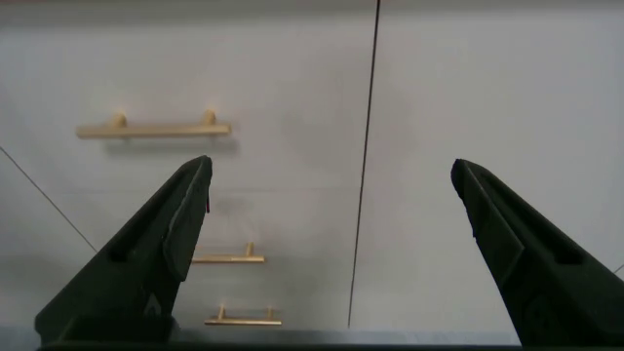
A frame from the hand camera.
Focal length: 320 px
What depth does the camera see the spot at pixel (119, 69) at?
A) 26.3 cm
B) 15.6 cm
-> A
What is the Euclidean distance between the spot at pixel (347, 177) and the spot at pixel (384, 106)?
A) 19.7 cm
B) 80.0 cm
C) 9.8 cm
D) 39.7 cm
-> C
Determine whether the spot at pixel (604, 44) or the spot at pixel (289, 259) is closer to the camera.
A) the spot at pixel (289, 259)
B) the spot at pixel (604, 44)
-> B
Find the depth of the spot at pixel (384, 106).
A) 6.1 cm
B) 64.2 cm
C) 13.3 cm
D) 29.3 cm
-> D
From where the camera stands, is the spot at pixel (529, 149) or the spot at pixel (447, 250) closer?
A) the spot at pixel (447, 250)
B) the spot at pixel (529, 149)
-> B
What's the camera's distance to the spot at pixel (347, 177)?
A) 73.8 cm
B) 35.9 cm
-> B
